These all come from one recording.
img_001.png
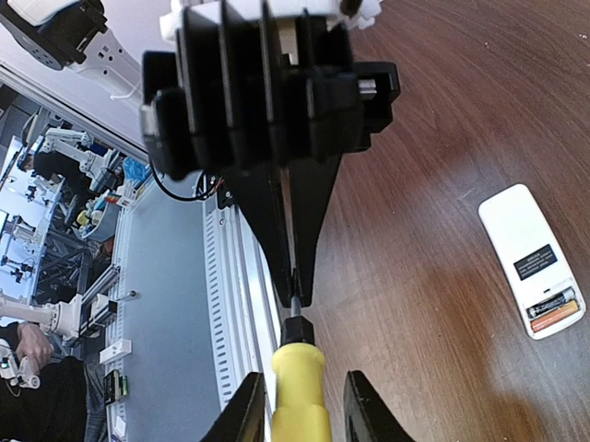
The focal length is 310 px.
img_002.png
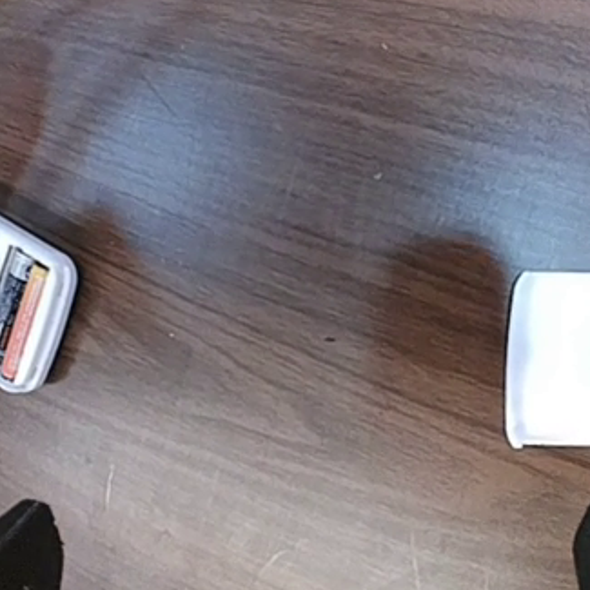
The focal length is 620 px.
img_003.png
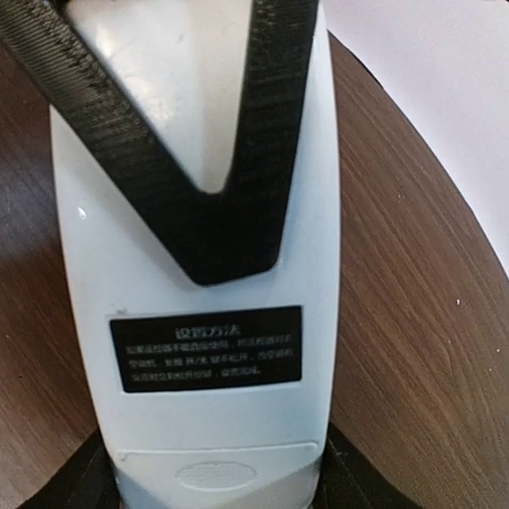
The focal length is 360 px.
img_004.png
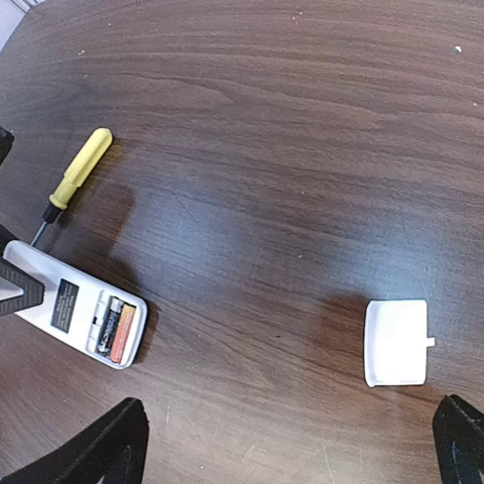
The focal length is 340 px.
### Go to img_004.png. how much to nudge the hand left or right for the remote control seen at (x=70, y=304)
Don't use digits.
left: one hundred fifty-three millimetres

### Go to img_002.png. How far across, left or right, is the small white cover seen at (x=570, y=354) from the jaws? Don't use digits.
right: seventy millimetres

